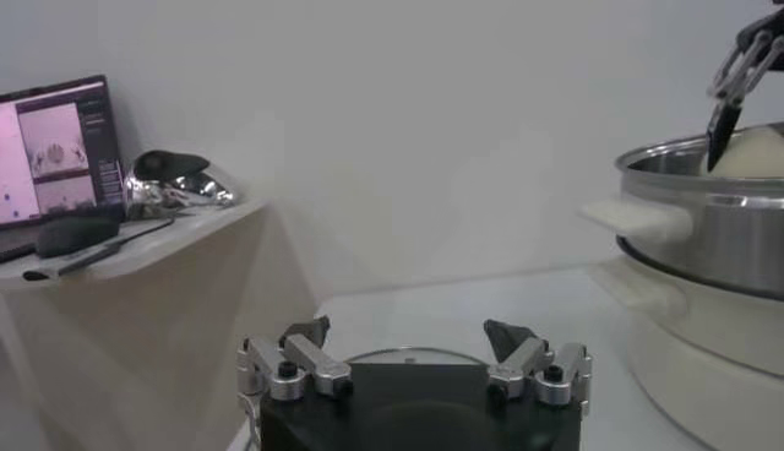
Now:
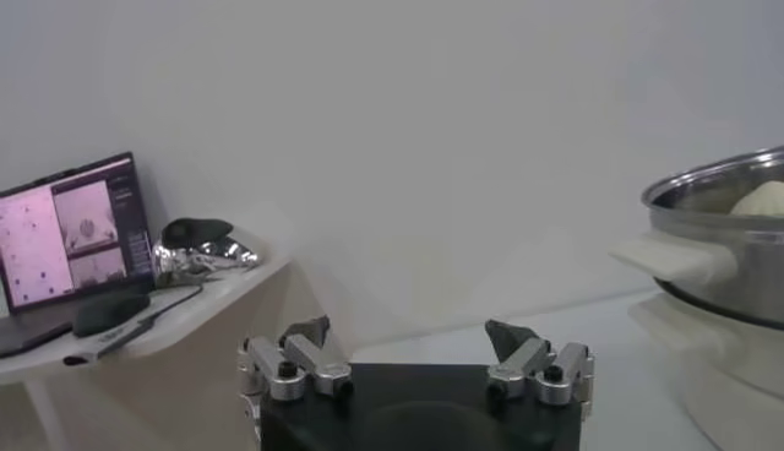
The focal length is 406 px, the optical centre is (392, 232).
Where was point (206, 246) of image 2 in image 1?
[180, 181]
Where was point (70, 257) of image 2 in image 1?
[36, 182]
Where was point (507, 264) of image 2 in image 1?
[483, 225]
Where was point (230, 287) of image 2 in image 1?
[203, 222]
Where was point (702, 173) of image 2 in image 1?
[676, 146]
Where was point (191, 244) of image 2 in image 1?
[165, 177]
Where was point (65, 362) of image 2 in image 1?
[25, 276]
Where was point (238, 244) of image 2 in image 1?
[214, 182]
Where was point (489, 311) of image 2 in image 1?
[457, 272]
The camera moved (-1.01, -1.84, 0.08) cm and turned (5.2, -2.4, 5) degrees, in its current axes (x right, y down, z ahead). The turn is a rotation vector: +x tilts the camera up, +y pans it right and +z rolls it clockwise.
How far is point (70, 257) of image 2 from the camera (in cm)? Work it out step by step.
In image 1: (36, 182)
Lens distortion: small
With the camera's turn undone = (36, 182) rotated by (-5.2, 2.4, -5) degrees = (65, 249)
Shift in y = 249 - 257 = -8 px, too small to triangulate
Estimated depth ≈ 81.4 cm
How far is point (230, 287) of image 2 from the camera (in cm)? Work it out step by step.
In image 1: (203, 222)
Lens distortion: small
With the camera's turn undone = (203, 222) rotated by (-5.2, 2.4, -5) degrees = (224, 274)
Shift in y = 274 - 287 = -13 px
Pixels from centre = 274 - 232 = 42 px
Depth = (focal length * move down - pixels from centre * move ahead) / shift = (406 * (-1.84) - 42 * 0.08) / (-13) = (-747.04 - 3.36) / (-13) = -750.4 / (-13) = 57.7 cm
